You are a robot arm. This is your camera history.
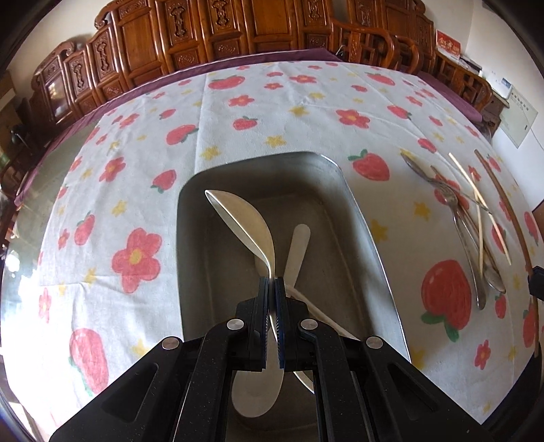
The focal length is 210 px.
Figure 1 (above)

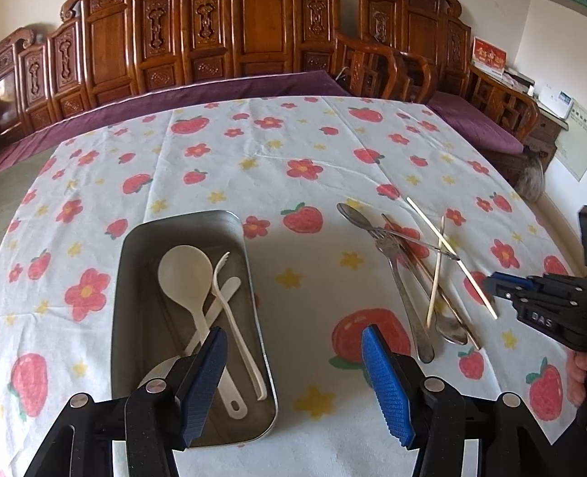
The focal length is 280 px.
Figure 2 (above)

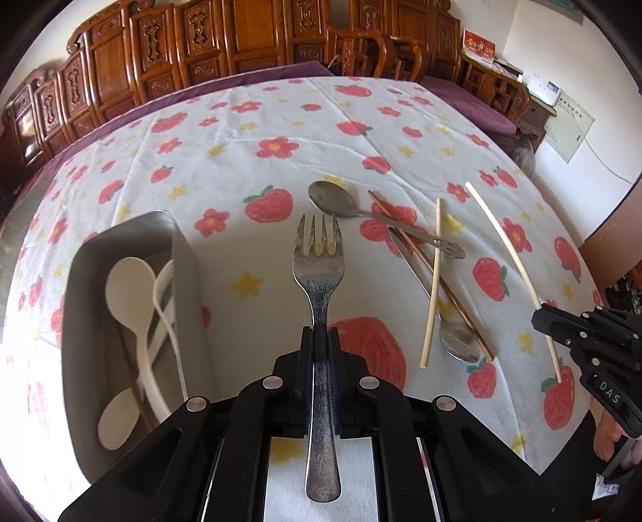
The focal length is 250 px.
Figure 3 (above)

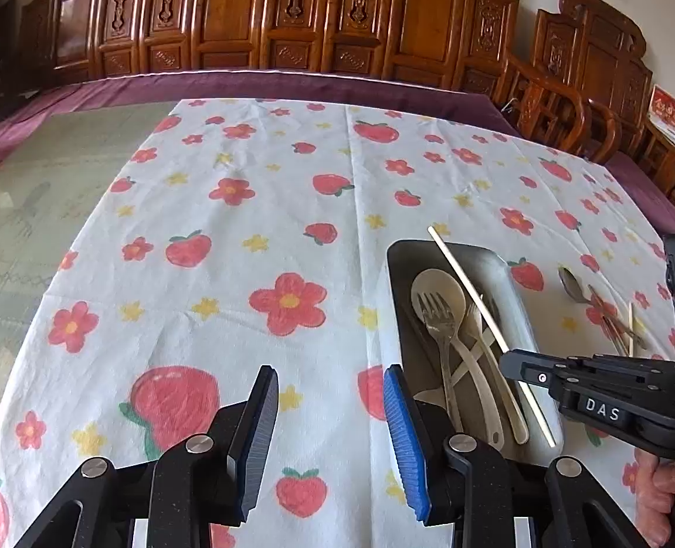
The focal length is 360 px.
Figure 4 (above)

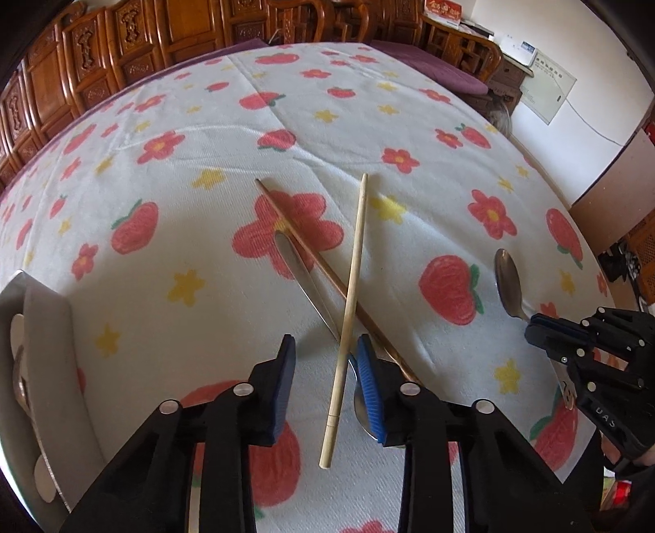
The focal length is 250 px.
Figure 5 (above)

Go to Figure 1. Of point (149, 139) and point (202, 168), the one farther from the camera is point (149, 139).
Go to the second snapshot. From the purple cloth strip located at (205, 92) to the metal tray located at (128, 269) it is 36.8 inches.
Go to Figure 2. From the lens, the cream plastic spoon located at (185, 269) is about 10.2 inches away.
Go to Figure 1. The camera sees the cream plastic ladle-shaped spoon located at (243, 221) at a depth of 4.9 inches.
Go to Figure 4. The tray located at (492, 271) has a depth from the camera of 13.0 inches.
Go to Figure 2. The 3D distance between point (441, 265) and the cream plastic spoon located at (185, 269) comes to 11.5 inches.
